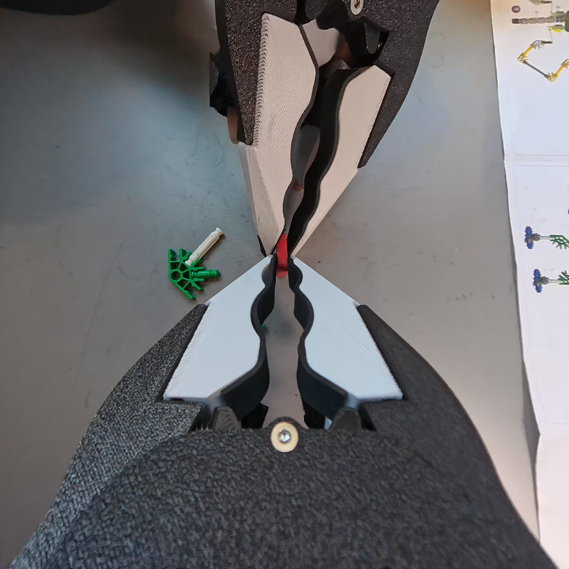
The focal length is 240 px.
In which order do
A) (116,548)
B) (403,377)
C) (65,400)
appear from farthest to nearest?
(65,400) > (403,377) > (116,548)

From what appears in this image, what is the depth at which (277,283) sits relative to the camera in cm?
16.7

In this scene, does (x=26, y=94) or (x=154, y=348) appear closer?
(x=154, y=348)

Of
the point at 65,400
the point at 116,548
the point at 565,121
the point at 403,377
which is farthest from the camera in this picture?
the point at 565,121

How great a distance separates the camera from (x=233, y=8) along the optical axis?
79 millimetres

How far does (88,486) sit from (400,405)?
7.1cm

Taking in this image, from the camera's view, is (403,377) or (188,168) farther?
(188,168)

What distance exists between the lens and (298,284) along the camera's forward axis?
113 mm

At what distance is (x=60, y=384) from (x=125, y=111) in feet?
0.657

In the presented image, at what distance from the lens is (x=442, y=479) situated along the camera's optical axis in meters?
0.046

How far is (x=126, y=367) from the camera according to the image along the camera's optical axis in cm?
16.0

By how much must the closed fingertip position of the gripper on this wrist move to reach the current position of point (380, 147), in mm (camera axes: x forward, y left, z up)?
(26, -71, 88)

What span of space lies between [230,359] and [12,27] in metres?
0.322

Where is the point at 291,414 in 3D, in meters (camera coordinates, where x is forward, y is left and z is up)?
(0.156, -0.005, -0.085)

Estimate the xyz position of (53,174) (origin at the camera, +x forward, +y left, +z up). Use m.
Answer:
(0.175, 0.169, 0.081)

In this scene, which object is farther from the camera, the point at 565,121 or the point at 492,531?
the point at 565,121

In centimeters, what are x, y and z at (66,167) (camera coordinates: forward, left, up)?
(17.5, 16.0, 8.6)

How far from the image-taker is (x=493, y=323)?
6.44 inches

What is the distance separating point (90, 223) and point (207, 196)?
0.085m

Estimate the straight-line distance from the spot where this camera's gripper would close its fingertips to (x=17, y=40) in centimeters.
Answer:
27.6

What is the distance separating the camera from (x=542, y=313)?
6.46 inches

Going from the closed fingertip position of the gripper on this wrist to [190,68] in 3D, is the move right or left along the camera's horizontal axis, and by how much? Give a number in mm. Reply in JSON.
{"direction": "left", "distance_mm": 73}

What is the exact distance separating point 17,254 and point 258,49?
0.206 metres

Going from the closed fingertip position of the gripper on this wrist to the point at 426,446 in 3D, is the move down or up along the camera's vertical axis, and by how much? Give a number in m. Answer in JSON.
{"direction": "down", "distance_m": 0.051}

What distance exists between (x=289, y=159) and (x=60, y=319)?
18.3 cm

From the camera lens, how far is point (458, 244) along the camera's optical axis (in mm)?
170

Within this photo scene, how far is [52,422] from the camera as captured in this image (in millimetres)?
155
